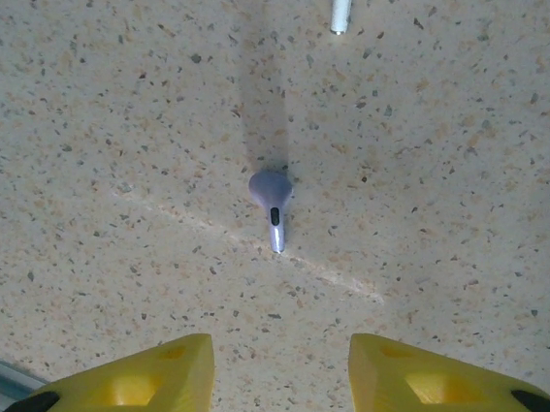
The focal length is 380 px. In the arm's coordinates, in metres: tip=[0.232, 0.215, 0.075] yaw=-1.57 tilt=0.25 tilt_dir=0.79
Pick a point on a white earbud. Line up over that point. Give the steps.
White earbud: at (341, 4)
Where the gripper would land: (308, 251)
Offset right in the image ≈ 0.011 m
Offset up in the image ≈ 0.089 m
Image right, in the arm's axes = (cos(yaw), sin(yaw)) = (cos(-1.57), sin(-1.57)) = (0.001, -1.000)
Image up, in the arm's axes = (-sin(yaw), cos(yaw)) = (1.000, 0.001)
Move = offset right × image right + offset up × image up = 0.011 × (0.001, -1.000) + 0.089 × (1.000, 0.001) = (0.089, -0.011) m
New position = tip + move = (0.232, 0.215) + (0.089, -0.011) = (0.321, 0.204) m
Distance to move = √(0.089² + (-0.011)²) = 0.090 m
Lined up to begin with (within 0.02 m)? 0.090 ≥ 0.02, so no
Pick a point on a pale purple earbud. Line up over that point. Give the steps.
Pale purple earbud: at (272, 203)
Where the gripper would land: (308, 251)
Offset right in the image ≈ -0.013 m
Offset up in the image ≈ 0.023 m
Image right, in the arm's axes = (cos(yaw), sin(yaw)) = (cos(-1.57), sin(-1.57)) = (0.001, -1.000)
Image up, in the arm's axes = (-sin(yaw), cos(yaw)) = (1.000, 0.001)
Move = offset right × image right + offset up × image up = -0.013 × (0.001, -1.000) + 0.023 × (1.000, 0.001) = (0.023, 0.013) m
New position = tip + move = (0.232, 0.215) + (0.023, 0.013) = (0.255, 0.228) m
Distance to move = √(0.023² + 0.013²) = 0.026 m
Lined up to begin with (within 0.02 m)? 0.026 ≥ 0.02, so no
